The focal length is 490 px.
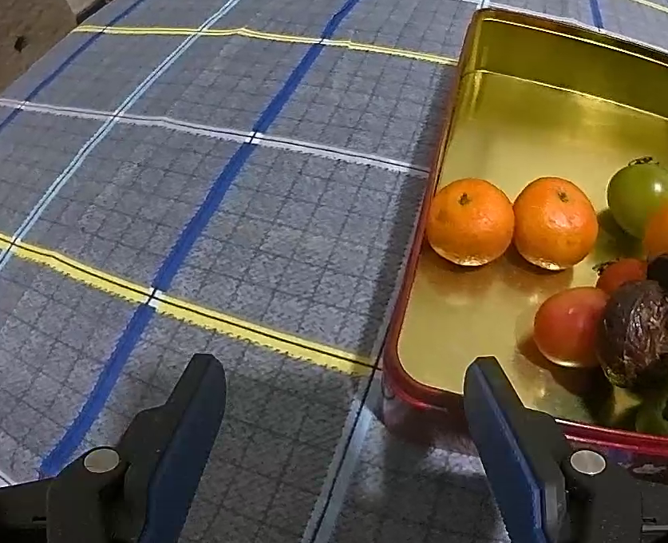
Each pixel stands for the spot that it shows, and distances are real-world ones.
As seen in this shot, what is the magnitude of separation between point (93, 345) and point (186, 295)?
4.9 centimetres

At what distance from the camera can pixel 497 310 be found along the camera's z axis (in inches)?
7.74

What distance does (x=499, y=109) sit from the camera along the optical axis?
267 millimetres

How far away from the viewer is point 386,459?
0.552ft

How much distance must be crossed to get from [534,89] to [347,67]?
12.3cm

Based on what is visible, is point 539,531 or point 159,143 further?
point 159,143

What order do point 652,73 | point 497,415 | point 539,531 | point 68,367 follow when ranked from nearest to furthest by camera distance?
point 539,531 < point 497,415 < point 68,367 < point 652,73

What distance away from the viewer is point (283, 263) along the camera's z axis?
0.218 meters

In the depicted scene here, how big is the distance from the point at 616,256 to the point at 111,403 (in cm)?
23.6

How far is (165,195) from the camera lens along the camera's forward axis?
0.802ft

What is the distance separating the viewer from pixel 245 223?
231mm

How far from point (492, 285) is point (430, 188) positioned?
5.9 centimetres

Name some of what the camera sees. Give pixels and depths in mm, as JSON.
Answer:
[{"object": "red tomato", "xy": [570, 327], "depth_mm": 163}, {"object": "wrinkled dark fruit", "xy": [639, 342], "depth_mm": 138}, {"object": "worktop", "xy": [180, 175], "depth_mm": 252}, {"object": "gold tin", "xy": [587, 46], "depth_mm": 246}, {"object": "green tomato", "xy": [644, 192], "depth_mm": 191}]

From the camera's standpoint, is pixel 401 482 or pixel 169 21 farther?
pixel 169 21

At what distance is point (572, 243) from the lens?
18.6 centimetres

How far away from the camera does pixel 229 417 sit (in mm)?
179

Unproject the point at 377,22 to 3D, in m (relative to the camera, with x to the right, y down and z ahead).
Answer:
(0.033, -0.186, 0.333)

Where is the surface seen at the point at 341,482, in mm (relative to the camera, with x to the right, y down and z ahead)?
(3, 76, 164)
